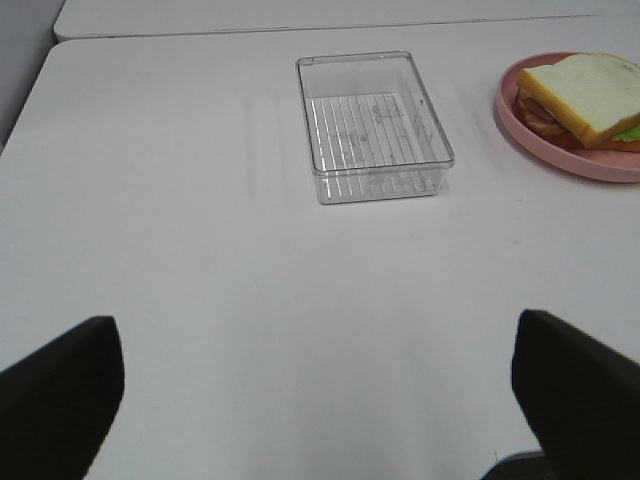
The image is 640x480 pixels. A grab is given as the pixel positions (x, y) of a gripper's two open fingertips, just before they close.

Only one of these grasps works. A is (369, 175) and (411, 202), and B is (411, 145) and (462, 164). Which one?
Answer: B

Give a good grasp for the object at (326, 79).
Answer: [[396, 113], [430, 89]]

